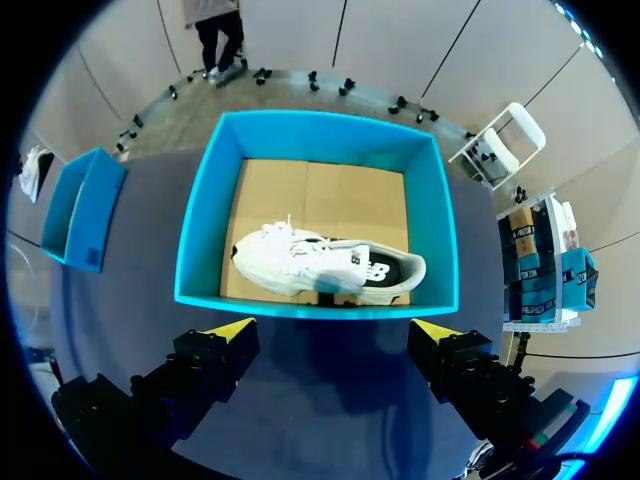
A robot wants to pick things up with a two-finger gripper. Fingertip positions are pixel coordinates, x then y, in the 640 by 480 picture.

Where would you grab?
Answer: [[335, 295], [348, 236]]

